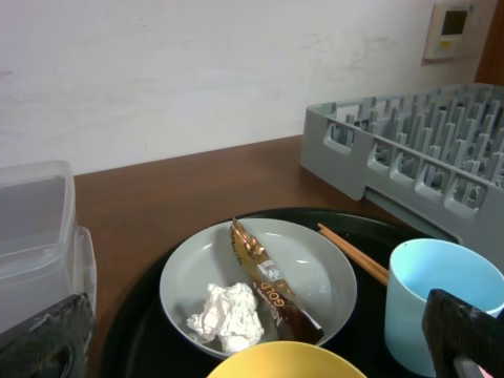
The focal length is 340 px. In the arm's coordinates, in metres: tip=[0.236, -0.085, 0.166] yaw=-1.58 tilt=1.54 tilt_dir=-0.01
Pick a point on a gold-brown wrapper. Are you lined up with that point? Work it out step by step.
Gold-brown wrapper: at (298, 329)
Where the gripper would land if lowered straight down: below the image
Gap right in the image: about 0.032 m
Gap up in the image: about 0.116 m
Image right, in the arm's axes = (cos(yaw), sin(yaw)) = (cos(-1.58), sin(-1.58)) = (-0.009, -1.000)
Image up, in the arm's axes = (-sin(yaw), cos(yaw)) = (1.000, -0.009)
Move = gap right * image right + gap up * image up = 0.032 * (-0.009, -1.000) + 0.116 * (1.000, -0.009) = (0.116, -0.033) m
Goal = tip + move = (0.236, -0.085) + (0.116, -0.033) = (0.352, -0.118) m
Distance to move = sqrt(0.116^2 + (-0.033)^2) = 0.121 m
Lined up (within 0.02 m)? 0.121 >= 0.02, so no
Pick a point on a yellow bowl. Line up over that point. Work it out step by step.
Yellow bowl: at (277, 358)
Where the gripper would land if lowered straight down: below the image
Gap right in the image: about 0.013 m
Gap up in the image: about 0.084 m
Image right, in the arm's axes = (cos(yaw), sin(yaw)) = (cos(-1.58), sin(-1.58)) = (-0.009, -1.000)
Image up, in the arm's axes = (-sin(yaw), cos(yaw)) = (1.000, -0.009)
Move = gap right * image right + gap up * image up = 0.013 * (-0.009, -1.000) + 0.084 * (1.000, -0.009) = (0.084, -0.014) m
Goal = tip + move = (0.236, -0.085) + (0.084, -0.014) = (0.320, -0.099) m
Distance to move = sqrt(0.084^2 + (-0.014)^2) = 0.085 m
Already lined up (within 0.02 m)? 0.085 >= 0.02, so no
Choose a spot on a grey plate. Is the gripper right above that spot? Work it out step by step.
Grey plate: at (203, 264)
Where the gripper would land if lowered straight down: below the image
Gap right in the image: about -0.060 m
Gap up in the image: about 0.218 m
Image right, in the arm's axes = (cos(yaw), sin(yaw)) = (cos(-1.58), sin(-1.58)) = (-0.009, -1.000)
Image up, in the arm's axes = (-sin(yaw), cos(yaw)) = (1.000, -0.009)
Move = gap right * image right + gap up * image up = -0.060 * (-0.009, -1.000) + 0.218 * (1.000, -0.009) = (0.219, 0.058) m
Goal = tip + move = (0.236, -0.085) + (0.219, 0.058) = (0.455, -0.027) m
Distance to move = sqrt(0.219^2 + 0.058^2) = 0.227 m
Lined up (within 0.02 m)? 0.227 >= 0.02, so no
